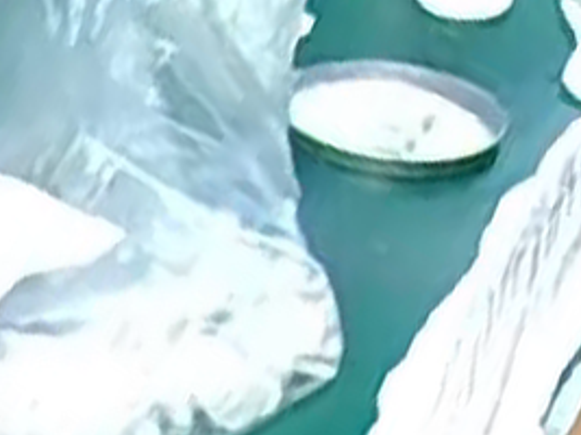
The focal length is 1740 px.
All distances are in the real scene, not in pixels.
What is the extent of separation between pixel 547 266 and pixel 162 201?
0.656 ft

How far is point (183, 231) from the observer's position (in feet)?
2.492

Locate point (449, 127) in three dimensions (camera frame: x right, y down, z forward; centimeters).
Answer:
(9.0, -5.1, 99.2)

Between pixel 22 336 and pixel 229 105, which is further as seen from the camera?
pixel 229 105

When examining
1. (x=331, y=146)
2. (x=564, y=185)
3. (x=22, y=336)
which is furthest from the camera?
(x=331, y=146)

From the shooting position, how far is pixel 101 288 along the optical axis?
28.48 inches

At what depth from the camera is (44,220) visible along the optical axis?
2.444ft

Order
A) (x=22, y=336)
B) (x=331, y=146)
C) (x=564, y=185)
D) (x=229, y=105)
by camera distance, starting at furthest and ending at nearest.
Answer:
1. (x=331, y=146)
2. (x=564, y=185)
3. (x=229, y=105)
4. (x=22, y=336)

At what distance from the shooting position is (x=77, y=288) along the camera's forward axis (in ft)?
2.351

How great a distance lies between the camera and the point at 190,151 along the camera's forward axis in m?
0.770

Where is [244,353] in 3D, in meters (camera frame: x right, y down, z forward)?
(-0.020, 0.058, 0.742)

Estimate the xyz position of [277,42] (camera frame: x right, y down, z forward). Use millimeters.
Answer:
(-6, -84, 829)

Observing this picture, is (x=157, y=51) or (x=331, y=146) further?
(x=331, y=146)

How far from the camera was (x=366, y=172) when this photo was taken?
968 mm

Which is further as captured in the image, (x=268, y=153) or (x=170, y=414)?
(x=268, y=153)

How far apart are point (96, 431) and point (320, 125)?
1.179ft

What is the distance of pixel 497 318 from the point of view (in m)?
0.784

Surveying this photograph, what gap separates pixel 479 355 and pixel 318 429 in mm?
86

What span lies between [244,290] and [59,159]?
0.349 ft

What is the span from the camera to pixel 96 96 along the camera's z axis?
75.4 centimetres

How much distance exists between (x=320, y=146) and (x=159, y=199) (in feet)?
0.736

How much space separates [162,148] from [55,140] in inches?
2.08

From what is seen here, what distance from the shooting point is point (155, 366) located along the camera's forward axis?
711mm
